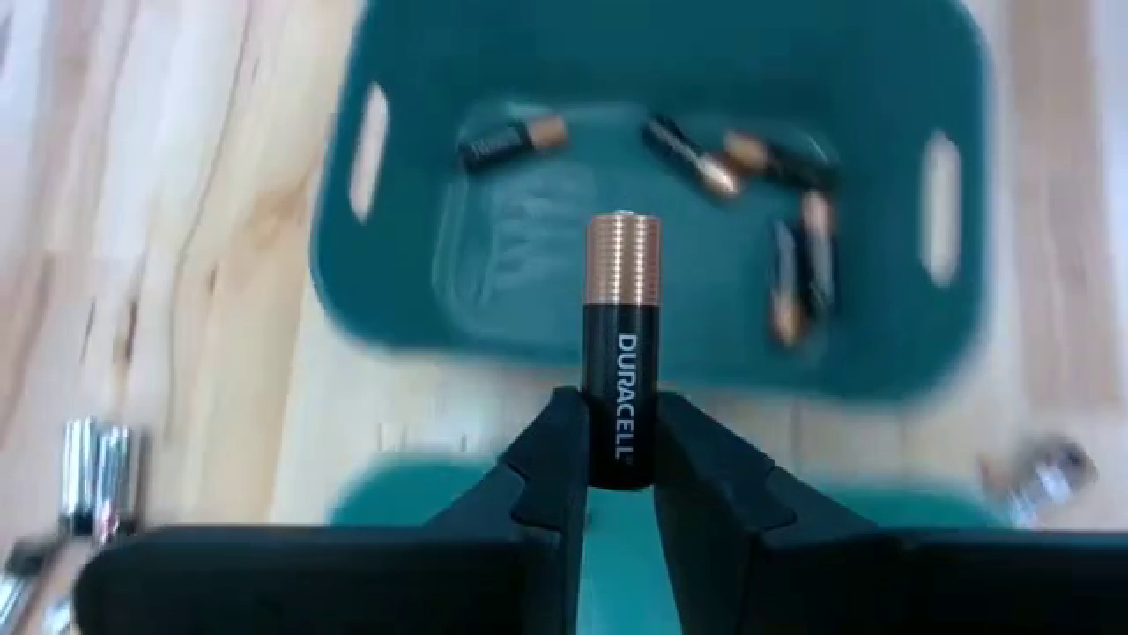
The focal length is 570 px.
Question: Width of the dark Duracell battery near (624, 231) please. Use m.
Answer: ~0.012 meters

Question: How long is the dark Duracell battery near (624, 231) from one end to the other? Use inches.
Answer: ~1.9 inches

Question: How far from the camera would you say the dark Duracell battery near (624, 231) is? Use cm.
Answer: ~10.0 centimeters

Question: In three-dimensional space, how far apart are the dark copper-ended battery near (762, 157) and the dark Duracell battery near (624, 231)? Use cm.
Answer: ~17.0 centimeters

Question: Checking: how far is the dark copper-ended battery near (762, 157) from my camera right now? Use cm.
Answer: ~24.4 centimeters

